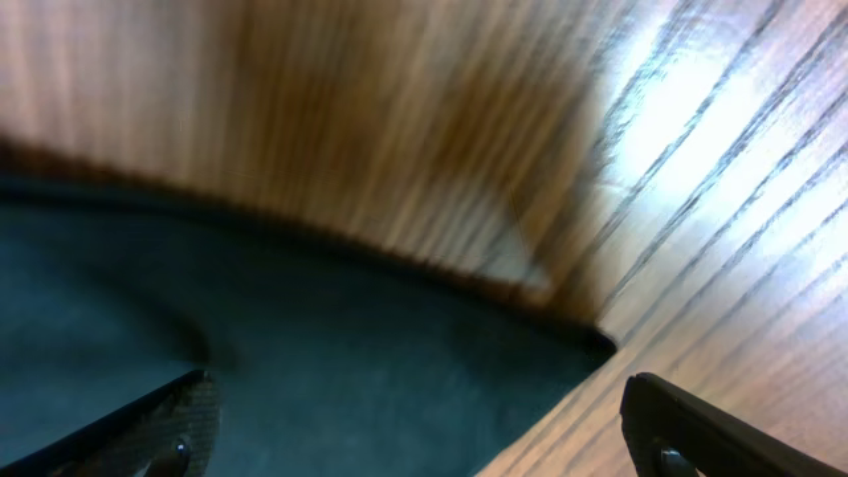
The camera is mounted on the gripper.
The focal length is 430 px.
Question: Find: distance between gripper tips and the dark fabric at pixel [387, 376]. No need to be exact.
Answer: Close to 0.02 m.

